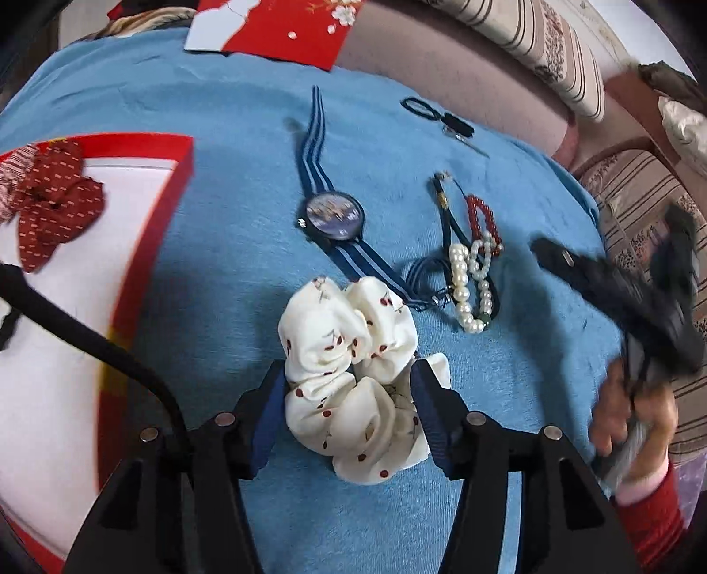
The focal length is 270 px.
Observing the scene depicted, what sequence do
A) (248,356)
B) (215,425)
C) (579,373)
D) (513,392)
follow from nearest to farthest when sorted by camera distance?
(215,425) → (248,356) → (513,392) → (579,373)

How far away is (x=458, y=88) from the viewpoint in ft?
1.205

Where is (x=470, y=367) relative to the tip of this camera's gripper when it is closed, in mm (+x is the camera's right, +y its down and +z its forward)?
(78, 12, 30)

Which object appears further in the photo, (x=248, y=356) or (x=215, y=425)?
(x=248, y=356)

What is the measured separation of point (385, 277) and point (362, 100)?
23.9 cm

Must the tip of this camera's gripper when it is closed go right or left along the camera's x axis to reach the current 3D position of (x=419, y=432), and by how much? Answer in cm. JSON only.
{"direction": "right", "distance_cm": 2.7}

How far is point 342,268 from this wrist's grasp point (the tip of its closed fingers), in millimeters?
57

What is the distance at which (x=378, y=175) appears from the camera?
0.200 m

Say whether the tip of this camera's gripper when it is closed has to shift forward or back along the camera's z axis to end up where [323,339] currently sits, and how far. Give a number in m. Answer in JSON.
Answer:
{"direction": "back", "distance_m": 0.038}

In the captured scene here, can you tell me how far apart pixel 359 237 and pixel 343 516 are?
15.5 centimetres

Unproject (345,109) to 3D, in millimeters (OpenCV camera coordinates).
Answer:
(-5, -191, 230)

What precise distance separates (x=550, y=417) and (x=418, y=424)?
0.167 meters

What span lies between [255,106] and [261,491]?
0.911 ft

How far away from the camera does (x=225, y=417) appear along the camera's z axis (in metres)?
0.071

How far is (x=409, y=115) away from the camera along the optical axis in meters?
0.279

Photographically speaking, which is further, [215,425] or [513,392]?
[513,392]

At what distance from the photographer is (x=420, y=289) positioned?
0.166 m

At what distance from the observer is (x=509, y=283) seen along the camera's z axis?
8.35 inches

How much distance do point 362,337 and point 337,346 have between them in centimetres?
1.0

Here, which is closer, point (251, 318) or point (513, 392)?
point (251, 318)

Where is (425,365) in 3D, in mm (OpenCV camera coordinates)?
(29, 28, 102)

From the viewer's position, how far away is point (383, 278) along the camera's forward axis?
0.154 meters

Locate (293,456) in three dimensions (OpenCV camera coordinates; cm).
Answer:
(-2.6, 7.2, 10.5)

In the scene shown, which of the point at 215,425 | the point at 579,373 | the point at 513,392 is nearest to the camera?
the point at 215,425

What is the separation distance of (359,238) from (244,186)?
81mm

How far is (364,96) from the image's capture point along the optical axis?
266mm

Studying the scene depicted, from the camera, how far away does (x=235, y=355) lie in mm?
116
